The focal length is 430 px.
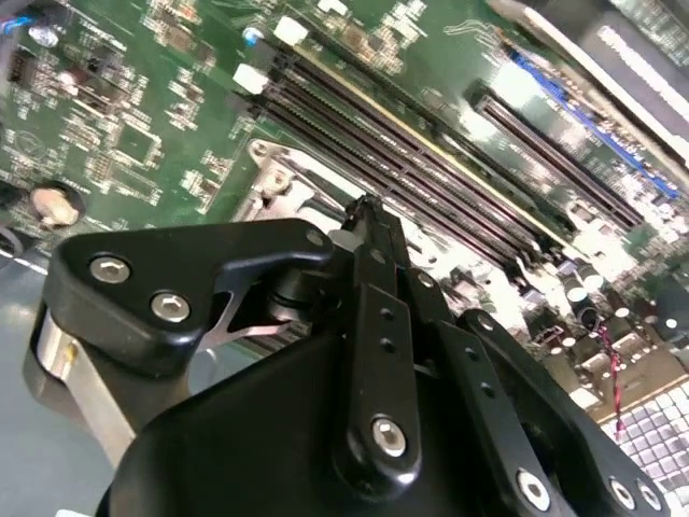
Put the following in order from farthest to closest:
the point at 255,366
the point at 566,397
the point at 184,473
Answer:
the point at 566,397 → the point at 255,366 → the point at 184,473

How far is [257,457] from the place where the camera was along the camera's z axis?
0.198ft

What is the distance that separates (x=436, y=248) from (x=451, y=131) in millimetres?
58

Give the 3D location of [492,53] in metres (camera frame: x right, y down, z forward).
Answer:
(0.054, -0.073, 0.153)

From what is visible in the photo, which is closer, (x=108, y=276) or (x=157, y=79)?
(x=108, y=276)

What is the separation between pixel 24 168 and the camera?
19.3 cm

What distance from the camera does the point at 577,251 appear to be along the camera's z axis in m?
0.17

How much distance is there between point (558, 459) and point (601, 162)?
132 millimetres

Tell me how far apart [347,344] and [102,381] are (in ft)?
0.14

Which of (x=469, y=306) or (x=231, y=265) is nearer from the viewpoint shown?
(x=231, y=265)

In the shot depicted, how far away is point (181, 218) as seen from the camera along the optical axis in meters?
0.20

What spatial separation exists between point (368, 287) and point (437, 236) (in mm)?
107

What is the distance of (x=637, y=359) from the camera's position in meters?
0.21

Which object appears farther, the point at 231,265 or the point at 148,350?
the point at 231,265

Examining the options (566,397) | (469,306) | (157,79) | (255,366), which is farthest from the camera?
(469,306)

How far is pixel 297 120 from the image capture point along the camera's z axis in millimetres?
167

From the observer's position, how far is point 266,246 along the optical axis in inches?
4.07

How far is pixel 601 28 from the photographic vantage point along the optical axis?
0.09 metres

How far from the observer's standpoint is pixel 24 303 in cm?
20.5

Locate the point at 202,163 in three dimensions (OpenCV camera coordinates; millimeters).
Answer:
(-61, -40, 186)

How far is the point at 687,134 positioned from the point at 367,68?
100 millimetres

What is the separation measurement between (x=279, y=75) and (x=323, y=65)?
3.4cm

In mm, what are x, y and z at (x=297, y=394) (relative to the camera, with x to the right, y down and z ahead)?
(-8, 24, 74)
